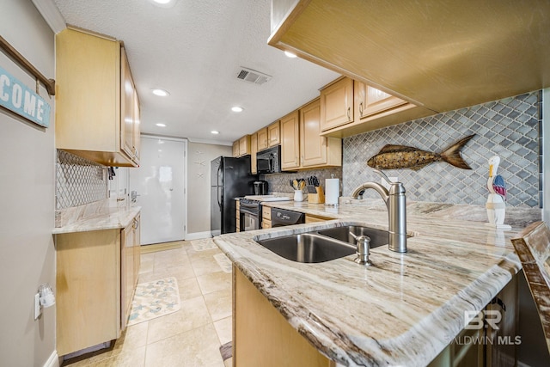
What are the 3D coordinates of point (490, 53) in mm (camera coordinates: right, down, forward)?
(908, -547, 856)

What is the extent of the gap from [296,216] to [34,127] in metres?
1.94

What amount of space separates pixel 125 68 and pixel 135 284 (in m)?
2.00

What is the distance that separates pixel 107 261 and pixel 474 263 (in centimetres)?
194

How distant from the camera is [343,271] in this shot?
0.57 metres

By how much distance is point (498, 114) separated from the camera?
1.29m

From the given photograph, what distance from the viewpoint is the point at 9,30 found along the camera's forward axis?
94 centimetres

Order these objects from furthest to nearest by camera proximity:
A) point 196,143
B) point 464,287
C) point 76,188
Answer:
point 196,143 → point 76,188 → point 464,287

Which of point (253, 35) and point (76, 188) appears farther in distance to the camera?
point (76, 188)

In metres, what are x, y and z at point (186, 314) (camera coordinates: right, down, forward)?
(-0.79, 1.17, 1.82)

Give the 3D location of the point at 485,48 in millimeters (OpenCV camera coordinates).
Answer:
(855, -549, 825)

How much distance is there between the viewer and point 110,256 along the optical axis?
1.40 meters

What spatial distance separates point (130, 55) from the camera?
5.29 ft

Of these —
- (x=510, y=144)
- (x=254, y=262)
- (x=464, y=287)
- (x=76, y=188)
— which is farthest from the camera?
(x=76, y=188)

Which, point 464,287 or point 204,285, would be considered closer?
point 464,287

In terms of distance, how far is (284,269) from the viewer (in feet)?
1.92

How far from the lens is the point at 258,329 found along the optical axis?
698mm

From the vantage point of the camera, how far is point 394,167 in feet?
6.07

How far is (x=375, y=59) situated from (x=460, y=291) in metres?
0.93

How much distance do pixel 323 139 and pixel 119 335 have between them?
247cm

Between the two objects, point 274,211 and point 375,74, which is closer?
point 375,74

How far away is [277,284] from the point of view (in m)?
0.50

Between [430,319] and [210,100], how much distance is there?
2639 millimetres
